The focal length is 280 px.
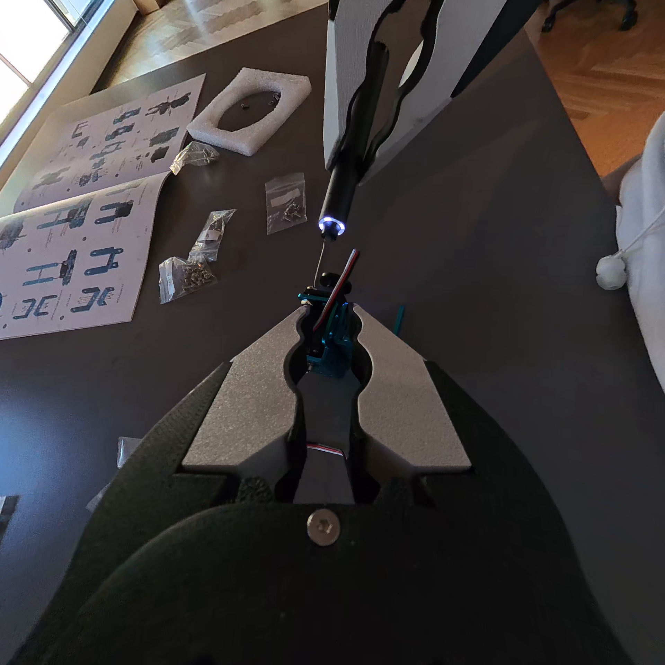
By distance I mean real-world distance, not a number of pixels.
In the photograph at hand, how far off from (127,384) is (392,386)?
9.61 inches

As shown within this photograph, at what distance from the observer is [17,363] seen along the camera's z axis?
28.0 centimetres

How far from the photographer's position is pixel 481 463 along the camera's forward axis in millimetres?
64

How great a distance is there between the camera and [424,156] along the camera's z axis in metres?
0.246

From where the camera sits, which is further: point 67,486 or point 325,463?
point 67,486

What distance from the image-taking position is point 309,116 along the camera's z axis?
1.028ft

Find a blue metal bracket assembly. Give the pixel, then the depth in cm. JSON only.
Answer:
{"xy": [331, 342], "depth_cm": 14.4}

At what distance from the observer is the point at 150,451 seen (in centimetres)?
6.7

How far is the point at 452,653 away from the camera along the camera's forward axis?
3.8 cm

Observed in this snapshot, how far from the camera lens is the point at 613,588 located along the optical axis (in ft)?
0.398

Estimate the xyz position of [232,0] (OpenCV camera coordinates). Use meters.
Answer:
(-1.180, -3.917, 3.296)

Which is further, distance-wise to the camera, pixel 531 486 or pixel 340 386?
pixel 340 386

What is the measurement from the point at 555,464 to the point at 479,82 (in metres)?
0.326

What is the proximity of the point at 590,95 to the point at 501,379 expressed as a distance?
2.276 meters

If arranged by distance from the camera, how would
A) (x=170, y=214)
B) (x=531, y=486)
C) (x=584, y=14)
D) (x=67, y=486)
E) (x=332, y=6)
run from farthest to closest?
(x=584, y=14)
(x=170, y=214)
(x=67, y=486)
(x=332, y=6)
(x=531, y=486)

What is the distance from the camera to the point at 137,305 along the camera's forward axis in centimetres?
26.8

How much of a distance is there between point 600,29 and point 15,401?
3.037 m

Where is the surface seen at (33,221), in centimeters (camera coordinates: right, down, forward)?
(-37.9, -14.1, 35.4)
